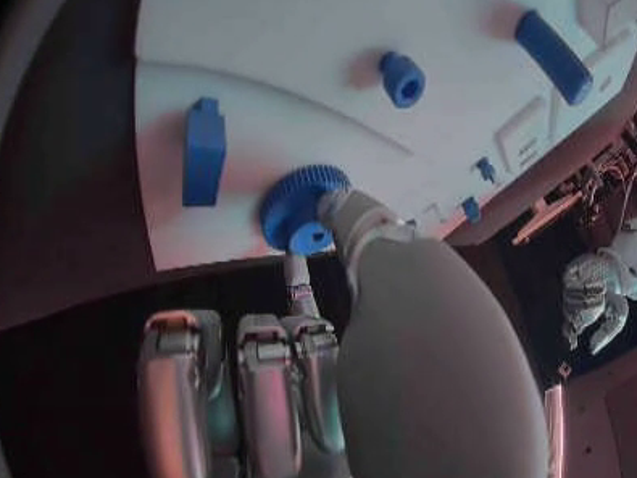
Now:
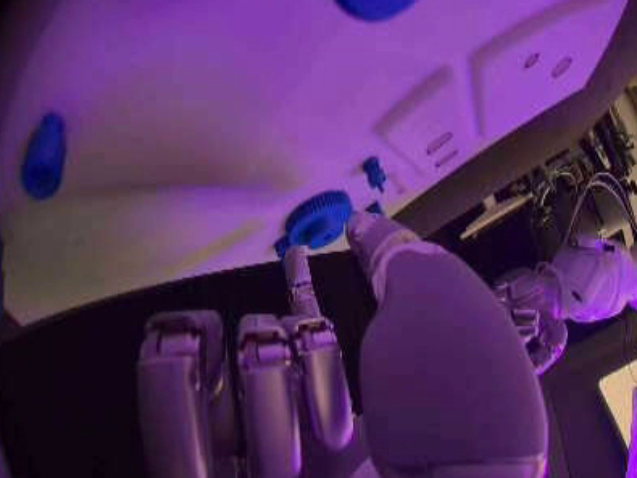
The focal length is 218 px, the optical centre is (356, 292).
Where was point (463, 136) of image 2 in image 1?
[542, 139]
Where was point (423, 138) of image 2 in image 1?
[520, 142]
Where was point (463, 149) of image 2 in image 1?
[540, 149]
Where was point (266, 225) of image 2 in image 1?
[406, 207]
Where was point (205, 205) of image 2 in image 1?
[386, 177]
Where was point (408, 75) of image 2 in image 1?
[523, 99]
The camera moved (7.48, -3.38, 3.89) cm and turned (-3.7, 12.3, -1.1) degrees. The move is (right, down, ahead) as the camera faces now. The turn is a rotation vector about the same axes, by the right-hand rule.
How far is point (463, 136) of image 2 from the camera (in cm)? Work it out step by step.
Same point in image 1: (542, 139)
Lens distortion: too large to triangulate
Depth by eye ≈ 15.6 cm
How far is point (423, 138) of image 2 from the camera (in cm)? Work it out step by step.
Same point in image 1: (520, 142)
Lens distortion: too large to triangulate
Depth by eye ≈ 13.4 cm
